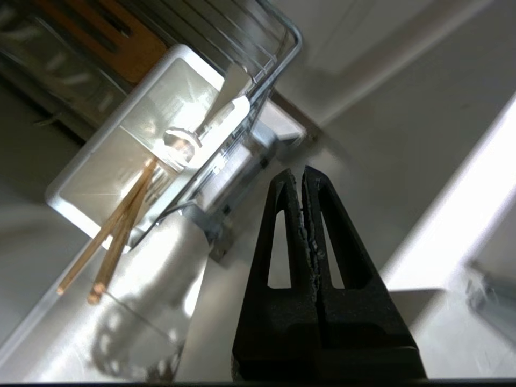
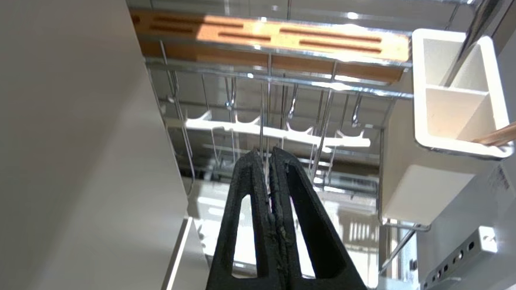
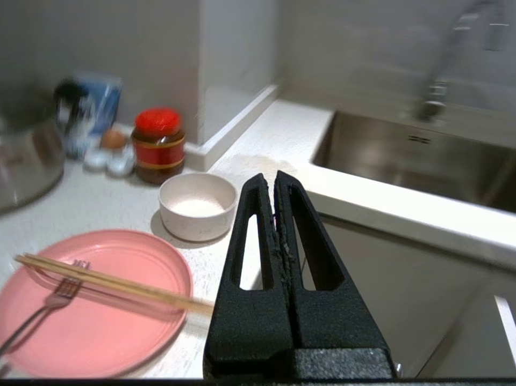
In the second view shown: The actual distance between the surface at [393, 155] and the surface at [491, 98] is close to 124mm.
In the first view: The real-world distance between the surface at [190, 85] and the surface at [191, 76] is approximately 10mm.
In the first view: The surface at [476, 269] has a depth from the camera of 401mm.
